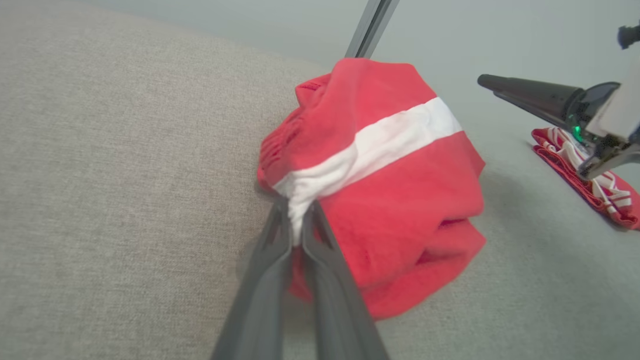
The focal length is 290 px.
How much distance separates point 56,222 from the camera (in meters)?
0.12

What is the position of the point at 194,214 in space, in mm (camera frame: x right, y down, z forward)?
(-69, 19, 153)

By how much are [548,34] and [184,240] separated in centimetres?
102.8

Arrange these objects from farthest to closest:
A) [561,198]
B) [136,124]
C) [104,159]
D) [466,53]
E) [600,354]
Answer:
[466,53] > [561,198] > [600,354] > [136,124] > [104,159]

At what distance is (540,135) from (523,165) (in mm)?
135

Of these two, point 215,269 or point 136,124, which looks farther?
point 136,124

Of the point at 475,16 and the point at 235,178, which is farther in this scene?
the point at 475,16

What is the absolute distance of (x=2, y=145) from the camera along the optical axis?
13.6cm

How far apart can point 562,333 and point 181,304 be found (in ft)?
0.82

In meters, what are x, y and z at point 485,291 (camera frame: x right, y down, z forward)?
(0.113, 0.076, 0.198)

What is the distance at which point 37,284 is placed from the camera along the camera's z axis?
0.11 metres

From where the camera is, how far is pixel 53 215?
12.5 centimetres

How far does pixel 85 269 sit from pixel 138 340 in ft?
0.13

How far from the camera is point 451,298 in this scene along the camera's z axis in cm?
18.4

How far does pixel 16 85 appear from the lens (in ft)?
0.55

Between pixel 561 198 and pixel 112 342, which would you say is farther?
pixel 561 198

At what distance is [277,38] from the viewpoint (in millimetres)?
651

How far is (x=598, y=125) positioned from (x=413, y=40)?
0.61 meters

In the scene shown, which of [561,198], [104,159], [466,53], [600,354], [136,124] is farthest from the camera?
[466,53]

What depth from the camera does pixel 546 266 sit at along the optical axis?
24.3 cm

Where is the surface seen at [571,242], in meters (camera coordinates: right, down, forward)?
(0.245, 0.061, 0.285)

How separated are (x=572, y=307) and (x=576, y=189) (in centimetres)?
25.2

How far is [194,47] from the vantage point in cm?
30.0
